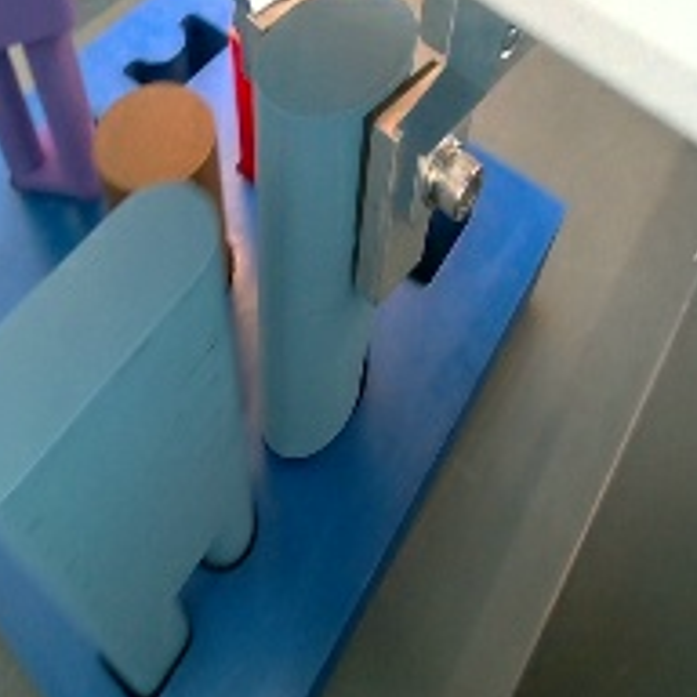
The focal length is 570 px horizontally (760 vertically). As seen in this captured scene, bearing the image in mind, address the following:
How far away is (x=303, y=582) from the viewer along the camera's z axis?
6.85 inches

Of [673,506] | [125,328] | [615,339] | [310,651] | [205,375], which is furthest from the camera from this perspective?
[615,339]

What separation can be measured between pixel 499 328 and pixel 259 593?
115 mm

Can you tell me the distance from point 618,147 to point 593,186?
0.03 meters

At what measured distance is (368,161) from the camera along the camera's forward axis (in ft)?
0.41

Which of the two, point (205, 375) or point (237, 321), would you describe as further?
point (237, 321)

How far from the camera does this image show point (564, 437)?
260mm

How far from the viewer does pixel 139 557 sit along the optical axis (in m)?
0.12

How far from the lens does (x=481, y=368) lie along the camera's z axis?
213mm

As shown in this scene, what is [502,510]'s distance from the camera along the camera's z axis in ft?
0.80

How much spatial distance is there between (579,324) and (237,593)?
19.8 cm

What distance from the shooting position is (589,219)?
32.1 centimetres

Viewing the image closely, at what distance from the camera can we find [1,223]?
225 mm

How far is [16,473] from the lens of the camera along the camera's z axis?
0.08 m

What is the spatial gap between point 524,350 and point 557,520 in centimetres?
6.4

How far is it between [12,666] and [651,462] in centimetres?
25.1

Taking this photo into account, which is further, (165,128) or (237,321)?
(237,321)

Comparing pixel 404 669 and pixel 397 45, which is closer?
pixel 397 45

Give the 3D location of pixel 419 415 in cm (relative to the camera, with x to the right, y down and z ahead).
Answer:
(2.4, 1.8, 20.2)

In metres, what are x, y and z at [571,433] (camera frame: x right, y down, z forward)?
(0.098, 0.028, 0.262)

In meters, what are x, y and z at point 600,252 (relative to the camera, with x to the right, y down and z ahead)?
(0.132, -0.038, 0.310)

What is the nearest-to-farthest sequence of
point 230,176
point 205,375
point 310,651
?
point 205,375 < point 310,651 < point 230,176
